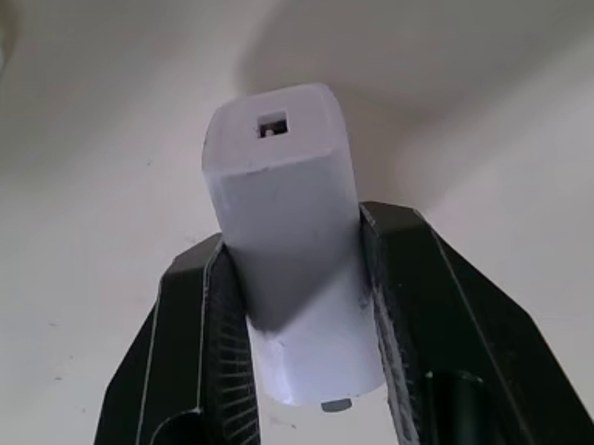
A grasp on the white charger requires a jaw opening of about 0.7 in.
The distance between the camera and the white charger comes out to 3.4 in.
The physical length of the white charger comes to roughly 2.0 in.
